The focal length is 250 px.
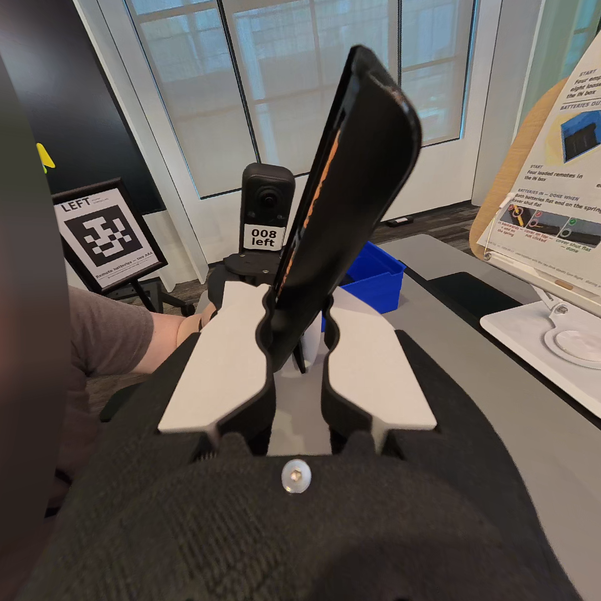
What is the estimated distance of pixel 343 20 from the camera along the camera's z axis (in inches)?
87.87

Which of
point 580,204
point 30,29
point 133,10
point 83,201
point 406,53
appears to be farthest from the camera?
point 406,53

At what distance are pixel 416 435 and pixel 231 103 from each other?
307.0 cm

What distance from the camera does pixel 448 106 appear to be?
2677 mm

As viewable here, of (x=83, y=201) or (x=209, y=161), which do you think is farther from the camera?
(x=209, y=161)

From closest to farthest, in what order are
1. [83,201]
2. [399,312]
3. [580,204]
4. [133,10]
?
[580,204] → [399,312] → [83,201] → [133,10]

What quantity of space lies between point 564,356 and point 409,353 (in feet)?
1.47

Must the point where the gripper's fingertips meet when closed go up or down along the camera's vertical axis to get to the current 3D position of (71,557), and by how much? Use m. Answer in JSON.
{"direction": "down", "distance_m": 0.051}

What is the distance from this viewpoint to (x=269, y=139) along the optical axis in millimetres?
2569

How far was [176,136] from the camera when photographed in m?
2.43

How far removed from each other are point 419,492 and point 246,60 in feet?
10.31

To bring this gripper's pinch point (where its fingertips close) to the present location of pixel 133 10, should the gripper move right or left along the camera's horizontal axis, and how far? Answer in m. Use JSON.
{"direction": "left", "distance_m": 1.324}

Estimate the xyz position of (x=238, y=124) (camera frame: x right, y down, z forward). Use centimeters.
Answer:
(-61.0, -171.9, 246.2)

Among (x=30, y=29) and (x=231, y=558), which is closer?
(x=231, y=558)

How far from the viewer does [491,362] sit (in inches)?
15.30

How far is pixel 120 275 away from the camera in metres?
0.87

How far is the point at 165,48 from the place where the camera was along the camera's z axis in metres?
2.13

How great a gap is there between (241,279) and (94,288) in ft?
2.81

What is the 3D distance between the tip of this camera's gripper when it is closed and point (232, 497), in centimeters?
10.8

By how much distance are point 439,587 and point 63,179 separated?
173.5 centimetres

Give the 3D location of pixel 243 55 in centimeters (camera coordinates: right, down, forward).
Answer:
(-50.9, -216.9, 223.6)

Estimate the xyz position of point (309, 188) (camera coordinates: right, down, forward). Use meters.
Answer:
(0.003, -0.040, 0.091)

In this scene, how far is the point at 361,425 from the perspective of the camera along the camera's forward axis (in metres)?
0.07

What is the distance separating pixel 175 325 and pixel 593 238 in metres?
0.57

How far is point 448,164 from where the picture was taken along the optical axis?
289.8 cm

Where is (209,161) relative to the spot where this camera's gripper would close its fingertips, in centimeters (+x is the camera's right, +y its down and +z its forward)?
(-92.7, -140.9, 241.9)

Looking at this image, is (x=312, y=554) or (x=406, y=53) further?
(x=406, y=53)
